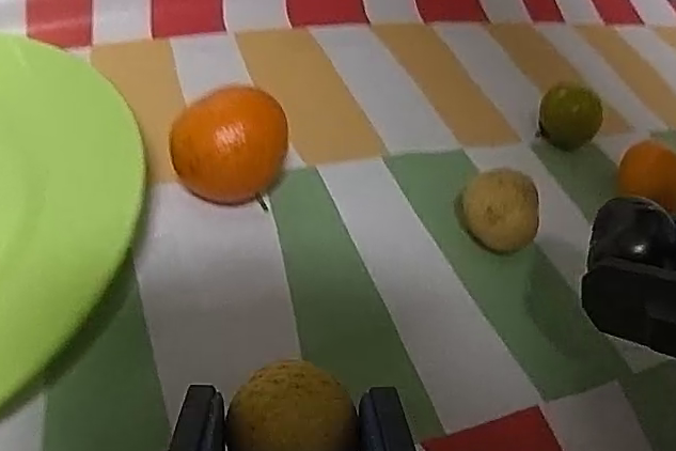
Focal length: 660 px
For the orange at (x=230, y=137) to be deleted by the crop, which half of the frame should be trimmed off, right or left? left
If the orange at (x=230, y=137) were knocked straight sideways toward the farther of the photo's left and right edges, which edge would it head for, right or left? right
